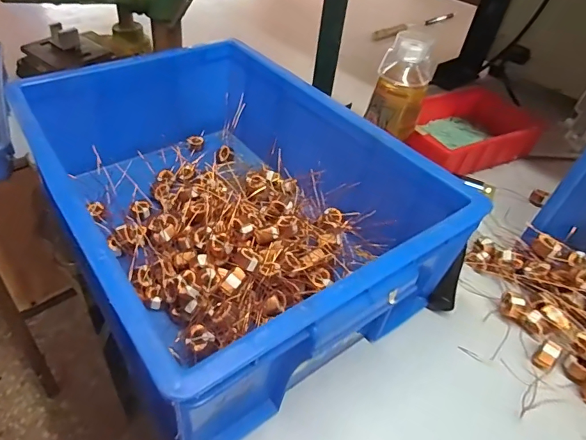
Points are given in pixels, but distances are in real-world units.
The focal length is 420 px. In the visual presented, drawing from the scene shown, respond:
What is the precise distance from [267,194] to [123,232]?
0.18 m

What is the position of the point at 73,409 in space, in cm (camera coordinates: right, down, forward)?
(-51.6, 44.3, 97.4)

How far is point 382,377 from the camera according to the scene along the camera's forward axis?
0.42 meters

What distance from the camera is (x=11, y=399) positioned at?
38.60 inches

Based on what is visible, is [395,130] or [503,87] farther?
[503,87]

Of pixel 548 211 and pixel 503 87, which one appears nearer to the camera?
pixel 548 211

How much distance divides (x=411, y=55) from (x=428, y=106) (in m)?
0.21

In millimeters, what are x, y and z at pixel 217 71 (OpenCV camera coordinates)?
(-108, -213, 580)

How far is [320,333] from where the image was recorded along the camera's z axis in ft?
0.96

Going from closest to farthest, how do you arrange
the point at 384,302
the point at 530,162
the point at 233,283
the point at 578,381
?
the point at 384,302, the point at 233,283, the point at 578,381, the point at 530,162

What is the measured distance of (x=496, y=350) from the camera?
0.45 meters

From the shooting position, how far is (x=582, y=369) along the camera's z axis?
0.43m

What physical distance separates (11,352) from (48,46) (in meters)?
0.80

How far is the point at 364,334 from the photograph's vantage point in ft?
1.43

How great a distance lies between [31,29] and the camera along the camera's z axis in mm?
1002

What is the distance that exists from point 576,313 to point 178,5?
0.60 m

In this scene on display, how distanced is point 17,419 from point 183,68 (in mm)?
954

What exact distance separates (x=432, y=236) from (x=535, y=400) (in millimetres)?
190

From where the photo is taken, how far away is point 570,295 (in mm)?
469

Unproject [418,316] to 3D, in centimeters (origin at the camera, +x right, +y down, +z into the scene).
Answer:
(12.8, 9.9, 47.1)

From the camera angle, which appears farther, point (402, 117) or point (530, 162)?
point (530, 162)

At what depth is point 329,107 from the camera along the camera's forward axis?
1.562 feet

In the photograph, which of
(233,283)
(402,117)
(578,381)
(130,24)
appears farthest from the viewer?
(130,24)
